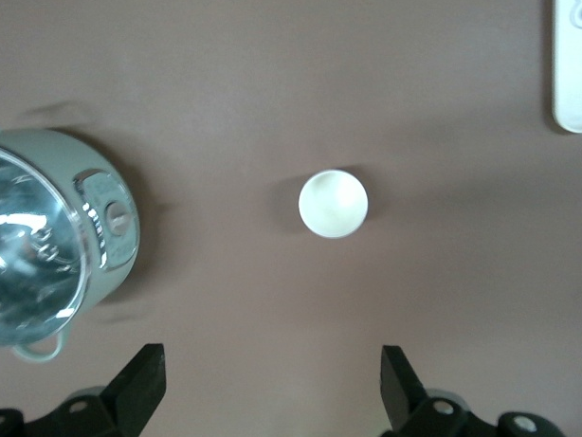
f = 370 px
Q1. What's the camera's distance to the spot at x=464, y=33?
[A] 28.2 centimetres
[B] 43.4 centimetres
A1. [B] 43.4 centimetres

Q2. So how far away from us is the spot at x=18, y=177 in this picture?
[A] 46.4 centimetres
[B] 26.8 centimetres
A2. [A] 46.4 centimetres

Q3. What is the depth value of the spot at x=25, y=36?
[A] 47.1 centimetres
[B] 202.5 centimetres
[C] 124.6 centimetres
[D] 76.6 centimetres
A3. [A] 47.1 centimetres

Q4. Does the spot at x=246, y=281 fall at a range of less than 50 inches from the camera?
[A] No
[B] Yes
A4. [B] Yes

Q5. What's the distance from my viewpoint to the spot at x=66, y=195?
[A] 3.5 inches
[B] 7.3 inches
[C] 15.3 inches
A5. [C] 15.3 inches

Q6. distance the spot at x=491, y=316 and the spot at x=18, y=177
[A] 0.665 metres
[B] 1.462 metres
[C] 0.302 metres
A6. [A] 0.665 metres

